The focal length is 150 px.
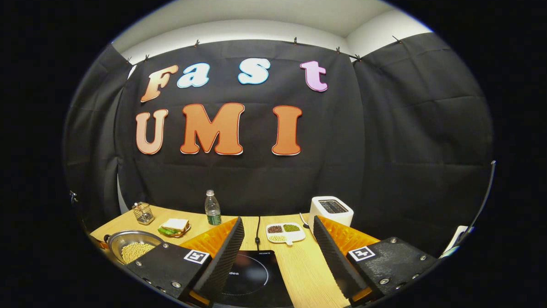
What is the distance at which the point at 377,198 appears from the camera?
2.363 ft

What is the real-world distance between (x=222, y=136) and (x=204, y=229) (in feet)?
1.813

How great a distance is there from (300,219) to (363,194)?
0.511 m

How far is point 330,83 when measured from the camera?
33.43 inches

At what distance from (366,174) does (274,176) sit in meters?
0.620

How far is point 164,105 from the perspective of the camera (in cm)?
68.3

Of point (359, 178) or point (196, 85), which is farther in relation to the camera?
point (359, 178)

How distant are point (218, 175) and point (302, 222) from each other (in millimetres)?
516

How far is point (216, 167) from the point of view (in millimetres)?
752

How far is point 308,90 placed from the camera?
32.54 inches

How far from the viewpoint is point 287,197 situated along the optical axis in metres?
0.826

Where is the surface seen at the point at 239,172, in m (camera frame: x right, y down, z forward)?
(-0.185, 0.113, 0.774)

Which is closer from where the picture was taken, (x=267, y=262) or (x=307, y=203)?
(x=267, y=262)

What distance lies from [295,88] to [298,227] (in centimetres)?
85.3

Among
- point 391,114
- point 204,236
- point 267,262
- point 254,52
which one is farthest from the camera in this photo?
point 254,52

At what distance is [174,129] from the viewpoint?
705 mm

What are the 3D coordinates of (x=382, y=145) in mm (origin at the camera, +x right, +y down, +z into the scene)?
(689, -60, 735)

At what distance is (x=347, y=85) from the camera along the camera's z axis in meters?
0.859

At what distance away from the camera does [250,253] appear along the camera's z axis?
0.355m

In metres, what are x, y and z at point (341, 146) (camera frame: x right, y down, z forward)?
(0.433, -0.052, 0.857)

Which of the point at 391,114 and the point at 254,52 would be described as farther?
the point at 254,52

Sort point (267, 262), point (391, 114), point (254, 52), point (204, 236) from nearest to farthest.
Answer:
point (204, 236) < point (267, 262) < point (391, 114) < point (254, 52)

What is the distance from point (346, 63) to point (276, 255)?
4.699ft
